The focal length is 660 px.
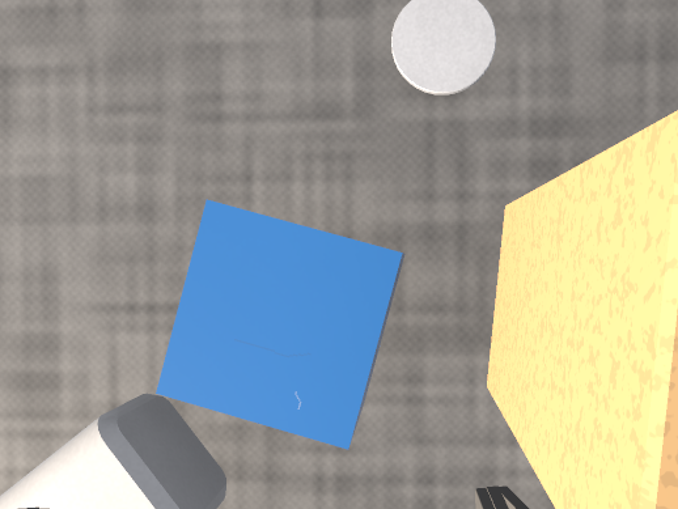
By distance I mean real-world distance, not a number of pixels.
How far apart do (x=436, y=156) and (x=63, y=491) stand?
0.303ft

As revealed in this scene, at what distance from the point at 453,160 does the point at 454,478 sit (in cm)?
6.5

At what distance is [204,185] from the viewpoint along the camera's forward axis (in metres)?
0.141

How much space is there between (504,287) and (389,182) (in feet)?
0.106

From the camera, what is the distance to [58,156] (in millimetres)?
144

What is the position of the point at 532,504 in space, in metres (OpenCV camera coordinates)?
(0.039, 0.051, 0.133)

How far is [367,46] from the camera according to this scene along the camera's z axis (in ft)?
0.449

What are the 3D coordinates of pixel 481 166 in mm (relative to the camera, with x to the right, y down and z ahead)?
(29, -18, 134)

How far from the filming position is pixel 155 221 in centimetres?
14.2

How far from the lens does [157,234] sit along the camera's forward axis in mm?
142

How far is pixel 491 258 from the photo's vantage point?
0.439 feet

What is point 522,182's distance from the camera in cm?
13.3

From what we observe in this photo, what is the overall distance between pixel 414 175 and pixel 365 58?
26mm

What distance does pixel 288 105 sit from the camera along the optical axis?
0.139 m
